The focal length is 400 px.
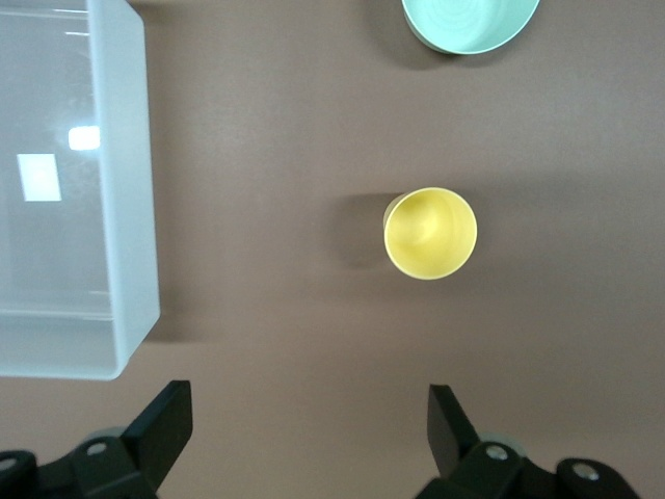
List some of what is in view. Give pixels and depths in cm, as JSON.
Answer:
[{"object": "cup", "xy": [430, 233], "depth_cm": 40.8}]

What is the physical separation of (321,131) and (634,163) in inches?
12.41

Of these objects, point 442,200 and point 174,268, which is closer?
point 442,200

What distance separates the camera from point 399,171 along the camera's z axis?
1.307 feet

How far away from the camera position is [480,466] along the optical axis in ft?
0.325

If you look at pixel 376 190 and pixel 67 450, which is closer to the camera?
pixel 376 190

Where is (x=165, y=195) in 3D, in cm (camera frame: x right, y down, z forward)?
(-17.0, -5.8, 40.1)

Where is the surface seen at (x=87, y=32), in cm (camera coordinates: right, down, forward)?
(-22.8, -20.3, 36.7)

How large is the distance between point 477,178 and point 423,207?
6.1 centimetres

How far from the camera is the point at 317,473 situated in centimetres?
47.3

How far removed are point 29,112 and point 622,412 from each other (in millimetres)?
705

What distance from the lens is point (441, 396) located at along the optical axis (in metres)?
0.137

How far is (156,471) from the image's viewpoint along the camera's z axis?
0.402 ft

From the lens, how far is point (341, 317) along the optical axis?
431mm

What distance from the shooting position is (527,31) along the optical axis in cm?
37.3

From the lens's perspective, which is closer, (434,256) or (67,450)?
(434,256)

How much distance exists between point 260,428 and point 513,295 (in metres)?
0.319

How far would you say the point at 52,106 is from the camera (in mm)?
380
